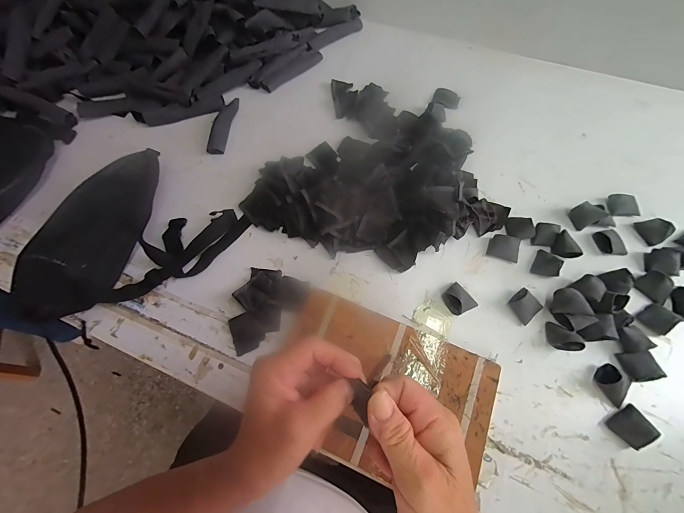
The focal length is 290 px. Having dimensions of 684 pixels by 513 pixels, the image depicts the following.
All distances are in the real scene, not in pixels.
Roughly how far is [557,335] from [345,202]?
346 mm

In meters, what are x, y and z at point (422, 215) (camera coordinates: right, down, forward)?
(0.123, -0.062, 0.447)

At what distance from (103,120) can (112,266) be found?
36.7 centimetres

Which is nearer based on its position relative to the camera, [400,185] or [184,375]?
[184,375]

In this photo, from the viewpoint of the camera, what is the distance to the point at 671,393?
0.385 m

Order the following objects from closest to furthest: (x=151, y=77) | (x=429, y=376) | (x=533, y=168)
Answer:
(x=429, y=376) < (x=533, y=168) < (x=151, y=77)

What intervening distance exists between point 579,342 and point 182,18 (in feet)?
3.122

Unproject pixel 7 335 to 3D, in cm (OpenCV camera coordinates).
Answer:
(-123.6, 29.4, 109.0)

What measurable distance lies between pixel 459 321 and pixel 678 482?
11.46 inches

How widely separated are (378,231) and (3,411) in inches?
64.10

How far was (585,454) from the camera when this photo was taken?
0.354m

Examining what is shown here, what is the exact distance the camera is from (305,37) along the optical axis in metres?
0.660

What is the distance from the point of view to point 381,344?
398 millimetres

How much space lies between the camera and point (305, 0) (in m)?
0.645

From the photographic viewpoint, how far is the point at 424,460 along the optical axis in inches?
6.70

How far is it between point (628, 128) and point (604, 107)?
0.071 meters

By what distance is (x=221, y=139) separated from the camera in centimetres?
56.4

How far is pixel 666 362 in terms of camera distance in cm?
40.2

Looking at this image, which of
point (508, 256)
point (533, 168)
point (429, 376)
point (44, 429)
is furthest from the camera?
point (44, 429)

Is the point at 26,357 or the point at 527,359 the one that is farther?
the point at 26,357

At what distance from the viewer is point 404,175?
0.479 m

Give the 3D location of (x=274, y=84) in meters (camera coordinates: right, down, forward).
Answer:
(-0.144, -0.366, 0.628)

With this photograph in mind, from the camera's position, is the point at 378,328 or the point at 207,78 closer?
the point at 378,328
